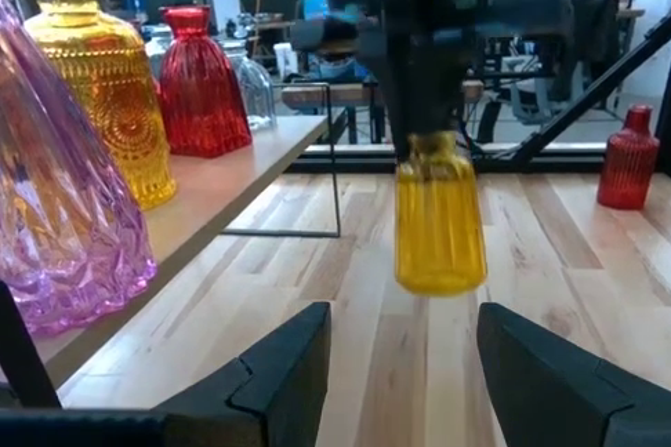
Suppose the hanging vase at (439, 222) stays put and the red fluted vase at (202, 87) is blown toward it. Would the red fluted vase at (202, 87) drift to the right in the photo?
Yes.
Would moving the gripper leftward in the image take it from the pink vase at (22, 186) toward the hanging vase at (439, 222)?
No.
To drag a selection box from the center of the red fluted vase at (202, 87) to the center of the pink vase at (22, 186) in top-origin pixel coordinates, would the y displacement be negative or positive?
Positive.
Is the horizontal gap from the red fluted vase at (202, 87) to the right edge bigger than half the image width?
Yes.
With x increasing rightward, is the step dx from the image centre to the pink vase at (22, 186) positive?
No.
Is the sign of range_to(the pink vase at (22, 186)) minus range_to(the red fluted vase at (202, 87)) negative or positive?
Negative.
